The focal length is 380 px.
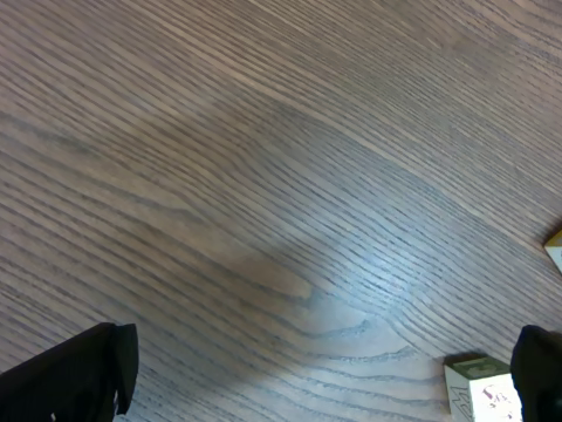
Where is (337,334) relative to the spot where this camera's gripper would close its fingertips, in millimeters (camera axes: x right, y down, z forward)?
(26, 38, 123)

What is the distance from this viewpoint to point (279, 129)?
229 mm

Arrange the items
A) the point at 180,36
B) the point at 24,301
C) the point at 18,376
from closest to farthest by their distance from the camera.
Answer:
the point at 18,376 → the point at 24,301 → the point at 180,36

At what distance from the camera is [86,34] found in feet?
0.747

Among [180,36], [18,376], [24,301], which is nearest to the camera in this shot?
[18,376]

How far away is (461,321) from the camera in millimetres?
223

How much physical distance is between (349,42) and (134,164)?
150 millimetres

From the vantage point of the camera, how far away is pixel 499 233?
0.756ft

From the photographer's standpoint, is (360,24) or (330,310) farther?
(360,24)

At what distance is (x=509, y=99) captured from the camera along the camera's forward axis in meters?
0.240

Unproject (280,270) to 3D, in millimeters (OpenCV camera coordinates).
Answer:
(0, 34, 220)

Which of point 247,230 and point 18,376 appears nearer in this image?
point 18,376

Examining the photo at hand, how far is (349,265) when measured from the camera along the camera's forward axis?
222 mm

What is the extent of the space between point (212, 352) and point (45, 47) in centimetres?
19.6

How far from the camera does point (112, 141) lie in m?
0.222

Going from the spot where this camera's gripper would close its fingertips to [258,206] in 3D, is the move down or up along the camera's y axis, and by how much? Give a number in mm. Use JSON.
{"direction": "up", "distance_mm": 36}

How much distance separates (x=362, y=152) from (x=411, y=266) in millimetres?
75

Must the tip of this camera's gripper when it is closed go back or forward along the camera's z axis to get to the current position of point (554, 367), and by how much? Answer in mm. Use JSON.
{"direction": "back", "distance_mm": 21}

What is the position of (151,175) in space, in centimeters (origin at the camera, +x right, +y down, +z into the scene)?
(-7.3, -2.0, 22.1)

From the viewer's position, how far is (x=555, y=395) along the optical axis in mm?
74

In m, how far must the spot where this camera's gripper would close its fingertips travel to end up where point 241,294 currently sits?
0.126

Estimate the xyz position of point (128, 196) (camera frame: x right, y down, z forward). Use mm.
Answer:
(-85, -8, 219)

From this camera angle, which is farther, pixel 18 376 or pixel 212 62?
pixel 212 62

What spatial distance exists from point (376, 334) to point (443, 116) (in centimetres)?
14.3

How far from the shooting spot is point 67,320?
0.210 meters

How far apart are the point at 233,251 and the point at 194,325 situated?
45 millimetres

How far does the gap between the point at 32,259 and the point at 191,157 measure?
0.327 feet
